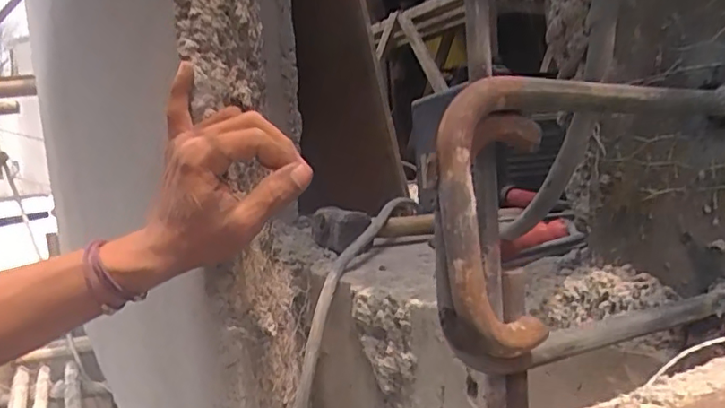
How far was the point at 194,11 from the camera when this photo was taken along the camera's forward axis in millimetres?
431

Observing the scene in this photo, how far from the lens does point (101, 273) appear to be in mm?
380

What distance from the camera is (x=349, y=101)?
113.1 cm

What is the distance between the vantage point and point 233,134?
1.260 ft

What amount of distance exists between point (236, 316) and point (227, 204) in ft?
0.387

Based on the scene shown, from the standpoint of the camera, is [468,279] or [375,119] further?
[375,119]

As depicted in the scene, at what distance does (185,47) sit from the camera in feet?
1.422

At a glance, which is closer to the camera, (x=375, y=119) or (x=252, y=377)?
(x=252, y=377)

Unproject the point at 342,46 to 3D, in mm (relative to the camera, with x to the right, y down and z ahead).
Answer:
(-36, -283, 1054)

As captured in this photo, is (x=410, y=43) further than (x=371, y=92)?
Yes

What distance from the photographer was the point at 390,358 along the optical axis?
431 millimetres

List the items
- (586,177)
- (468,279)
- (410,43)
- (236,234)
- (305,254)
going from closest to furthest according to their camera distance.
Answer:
(468,279) < (586,177) < (236,234) < (305,254) < (410,43)

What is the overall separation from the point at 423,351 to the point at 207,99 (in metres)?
0.242

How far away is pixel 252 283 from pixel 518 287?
1.092 feet

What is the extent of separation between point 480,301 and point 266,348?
1.137 feet

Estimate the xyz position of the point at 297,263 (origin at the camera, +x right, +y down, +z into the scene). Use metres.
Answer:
(-0.066, 0.060, 0.577)

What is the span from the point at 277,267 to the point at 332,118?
0.716m

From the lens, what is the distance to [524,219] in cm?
33.5

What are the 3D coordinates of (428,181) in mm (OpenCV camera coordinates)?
(111, -37, 964)

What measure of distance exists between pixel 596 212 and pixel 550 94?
5.67 inches

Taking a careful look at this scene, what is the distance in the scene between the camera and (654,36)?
27.2cm

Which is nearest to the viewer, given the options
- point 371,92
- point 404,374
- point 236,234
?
point 236,234

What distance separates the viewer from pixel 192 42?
43.2 centimetres
